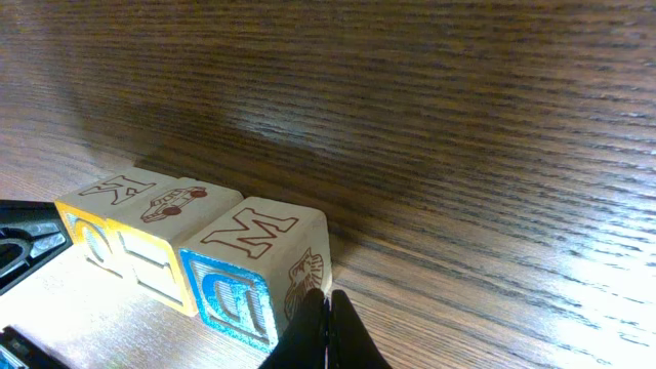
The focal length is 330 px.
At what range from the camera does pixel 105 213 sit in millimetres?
103

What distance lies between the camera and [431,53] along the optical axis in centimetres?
6.8

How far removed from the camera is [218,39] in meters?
0.091

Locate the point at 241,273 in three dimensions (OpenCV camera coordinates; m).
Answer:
(-0.020, 0.021, 0.079)

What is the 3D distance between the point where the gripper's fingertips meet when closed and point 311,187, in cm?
3.4

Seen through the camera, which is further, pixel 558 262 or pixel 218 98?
pixel 218 98

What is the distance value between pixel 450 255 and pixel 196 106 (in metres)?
0.088

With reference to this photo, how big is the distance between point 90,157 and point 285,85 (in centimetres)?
11.8

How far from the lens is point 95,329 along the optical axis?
10.67 inches

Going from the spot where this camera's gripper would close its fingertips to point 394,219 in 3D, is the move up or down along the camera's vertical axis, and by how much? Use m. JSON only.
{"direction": "up", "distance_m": 0.025}

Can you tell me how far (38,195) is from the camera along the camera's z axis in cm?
20.3

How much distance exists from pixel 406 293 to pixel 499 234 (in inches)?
1.34

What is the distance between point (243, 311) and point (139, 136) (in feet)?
0.272

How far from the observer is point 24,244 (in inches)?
4.57

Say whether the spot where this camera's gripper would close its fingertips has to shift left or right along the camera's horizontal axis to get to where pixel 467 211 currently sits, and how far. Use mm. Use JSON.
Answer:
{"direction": "right", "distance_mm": 34}

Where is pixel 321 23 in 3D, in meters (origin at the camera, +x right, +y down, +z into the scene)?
(-0.001, -0.037, 0.076)

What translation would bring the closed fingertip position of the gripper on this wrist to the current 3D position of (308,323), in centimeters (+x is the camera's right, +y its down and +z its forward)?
(-0.3, -0.5, -2.4)

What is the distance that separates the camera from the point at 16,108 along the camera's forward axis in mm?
166

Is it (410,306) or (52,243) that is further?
(52,243)

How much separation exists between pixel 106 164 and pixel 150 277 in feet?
0.244

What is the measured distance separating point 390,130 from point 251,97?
41mm

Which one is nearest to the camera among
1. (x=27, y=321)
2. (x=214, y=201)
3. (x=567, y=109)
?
(x=567, y=109)

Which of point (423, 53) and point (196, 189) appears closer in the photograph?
point (423, 53)

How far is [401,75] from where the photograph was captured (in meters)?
0.073

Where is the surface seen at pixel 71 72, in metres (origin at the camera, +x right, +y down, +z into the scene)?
(-0.101, -0.044, 0.131)

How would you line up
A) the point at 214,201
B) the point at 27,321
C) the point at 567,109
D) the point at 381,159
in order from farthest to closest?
the point at 27,321, the point at 214,201, the point at 381,159, the point at 567,109

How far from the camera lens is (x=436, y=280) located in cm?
9.2
